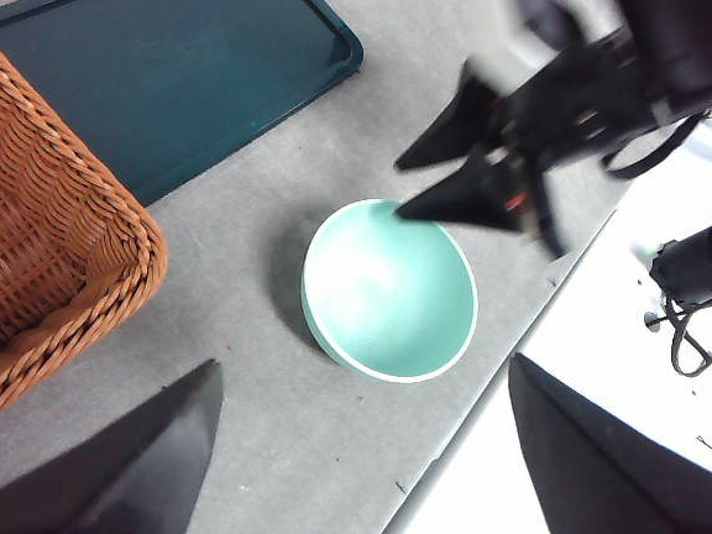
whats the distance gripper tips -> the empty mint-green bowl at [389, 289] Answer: It's 28.9 cm.
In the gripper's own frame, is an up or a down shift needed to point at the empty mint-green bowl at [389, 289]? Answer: In the gripper's own frame, pointing straight at the empty mint-green bowl at [389, 289] requires the gripper to move down.
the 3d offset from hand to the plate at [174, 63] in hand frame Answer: 14.1 cm to the left, 4.6 cm up and 32.3 cm forward to get there.
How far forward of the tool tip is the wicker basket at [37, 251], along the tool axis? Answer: The wicker basket at [37, 251] is 19.1 cm ahead.
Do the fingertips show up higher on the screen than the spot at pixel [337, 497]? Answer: Yes.
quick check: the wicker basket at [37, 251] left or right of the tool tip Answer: I'd say left.
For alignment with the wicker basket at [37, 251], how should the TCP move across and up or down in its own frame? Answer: To center the wicker basket at [37, 251] on the tool axis, the gripper moves 18.7 cm to the left and 4.8 cm down.
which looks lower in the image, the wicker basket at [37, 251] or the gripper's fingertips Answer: The gripper's fingertips are lower in the image.
